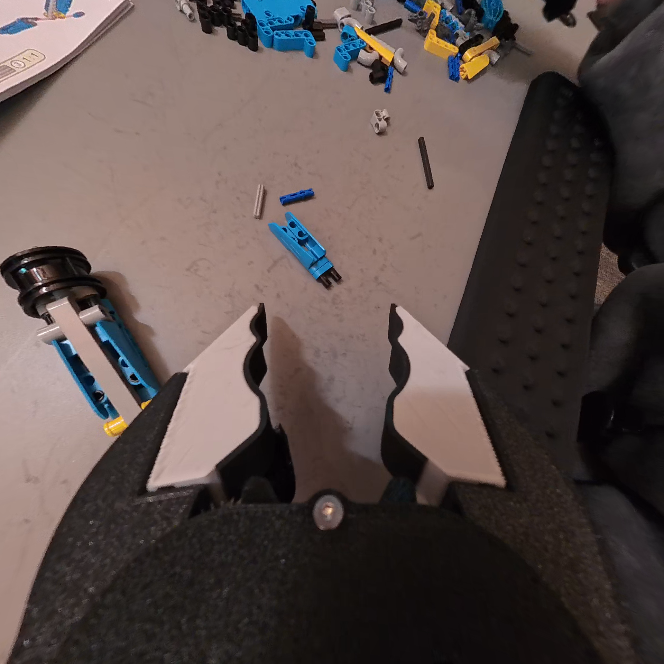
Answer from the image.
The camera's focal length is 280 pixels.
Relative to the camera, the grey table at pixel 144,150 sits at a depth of 17.2 cm.
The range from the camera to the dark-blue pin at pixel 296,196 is 18.7 cm.
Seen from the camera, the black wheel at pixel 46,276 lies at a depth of 12.0 cm.
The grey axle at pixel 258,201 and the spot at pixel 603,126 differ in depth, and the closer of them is the grey axle at pixel 258,201.
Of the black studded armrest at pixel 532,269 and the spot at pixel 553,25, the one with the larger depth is the spot at pixel 553,25.
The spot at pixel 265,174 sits 19.0 cm from the camera.
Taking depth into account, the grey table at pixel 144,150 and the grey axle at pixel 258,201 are 7.4 cm apart.
